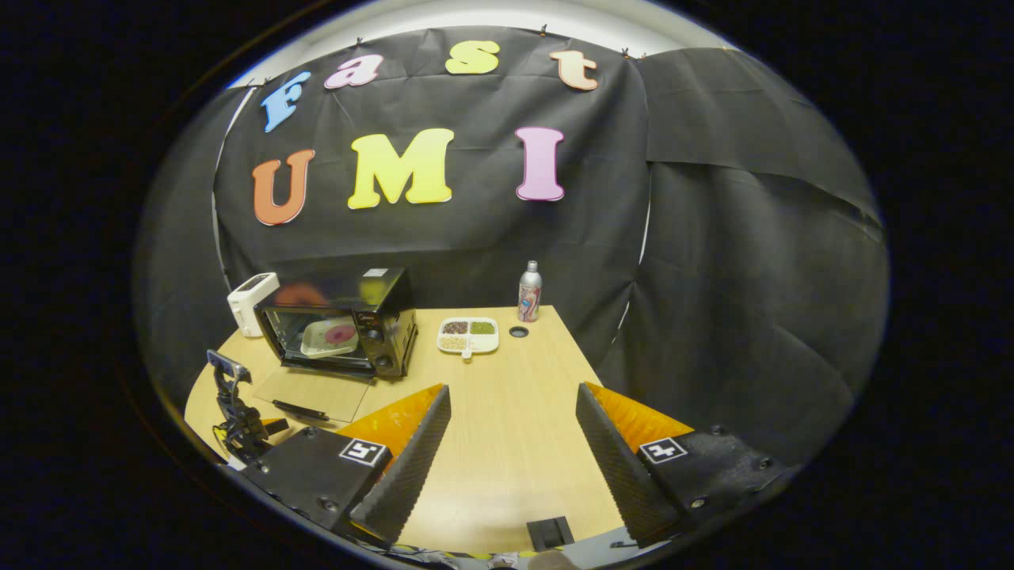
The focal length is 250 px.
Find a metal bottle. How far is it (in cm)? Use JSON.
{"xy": [529, 287], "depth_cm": 67.1}
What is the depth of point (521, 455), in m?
0.320
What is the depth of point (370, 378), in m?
0.444
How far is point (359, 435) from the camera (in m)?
0.078
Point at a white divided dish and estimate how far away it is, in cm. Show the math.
Position in the image: (477, 343)
Edge pixels: (436, 338), (498, 338)
Apparent size = 498 - 436 = 62 px
True size ≈ 15.9 cm
Depth = focal length · true size / apparent size = 250 · 15.9 / 62 = 64.1 cm
